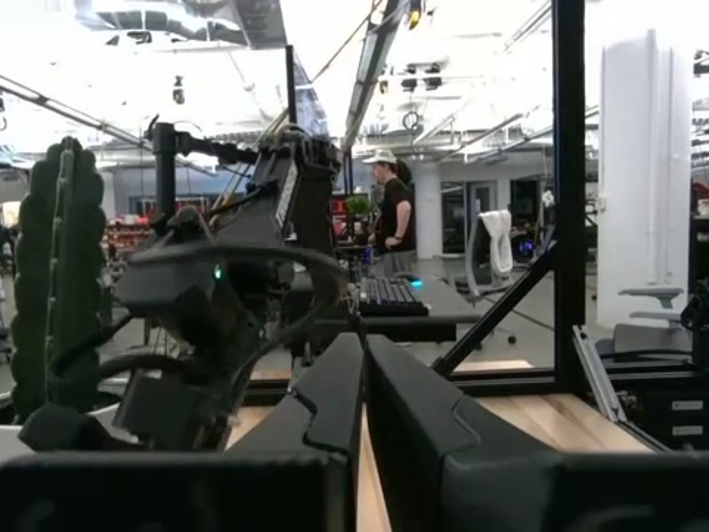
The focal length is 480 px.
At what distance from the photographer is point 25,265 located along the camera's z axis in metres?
0.367

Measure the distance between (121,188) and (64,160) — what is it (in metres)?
4.812

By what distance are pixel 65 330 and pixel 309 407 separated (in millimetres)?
380

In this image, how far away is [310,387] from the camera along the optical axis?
7.7cm

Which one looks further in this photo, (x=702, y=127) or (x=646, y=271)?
(x=702, y=127)

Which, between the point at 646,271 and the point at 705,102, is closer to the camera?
the point at 646,271

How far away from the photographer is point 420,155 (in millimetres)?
5078

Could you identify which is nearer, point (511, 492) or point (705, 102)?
point (511, 492)

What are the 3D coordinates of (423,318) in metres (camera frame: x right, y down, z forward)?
(0.150, 0.117, 1.076)

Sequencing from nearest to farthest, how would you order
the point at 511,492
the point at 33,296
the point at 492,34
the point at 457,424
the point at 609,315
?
the point at 511,492, the point at 457,424, the point at 33,296, the point at 609,315, the point at 492,34

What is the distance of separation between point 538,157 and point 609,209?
1.651 m

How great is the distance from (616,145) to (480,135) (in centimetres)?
167.7

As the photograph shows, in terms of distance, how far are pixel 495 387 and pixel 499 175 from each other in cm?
458.3

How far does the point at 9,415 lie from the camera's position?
0.393 meters

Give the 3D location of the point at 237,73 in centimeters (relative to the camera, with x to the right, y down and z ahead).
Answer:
(-114.2, -186.5, 455.9)

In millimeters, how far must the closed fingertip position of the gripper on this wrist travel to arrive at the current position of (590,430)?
667

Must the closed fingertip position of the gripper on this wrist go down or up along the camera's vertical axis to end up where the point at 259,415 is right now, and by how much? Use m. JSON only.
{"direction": "down", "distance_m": 0.209}

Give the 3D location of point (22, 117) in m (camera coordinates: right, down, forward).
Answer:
(-3.259, -1.462, 4.441)

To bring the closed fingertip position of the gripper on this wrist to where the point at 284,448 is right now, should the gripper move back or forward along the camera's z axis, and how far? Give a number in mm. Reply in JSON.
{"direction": "back", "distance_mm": 51}

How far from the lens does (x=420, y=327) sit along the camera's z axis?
1047mm

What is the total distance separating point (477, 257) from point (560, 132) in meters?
2.962

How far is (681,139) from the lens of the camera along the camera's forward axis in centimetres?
335.2

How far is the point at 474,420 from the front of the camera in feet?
0.220

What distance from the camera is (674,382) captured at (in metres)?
0.793

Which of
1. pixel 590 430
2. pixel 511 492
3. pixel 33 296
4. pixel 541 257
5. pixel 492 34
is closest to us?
pixel 511 492

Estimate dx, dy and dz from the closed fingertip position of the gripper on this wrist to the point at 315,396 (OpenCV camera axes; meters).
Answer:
(-0.008, 0.000, -0.036)

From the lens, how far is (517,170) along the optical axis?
501.9 cm
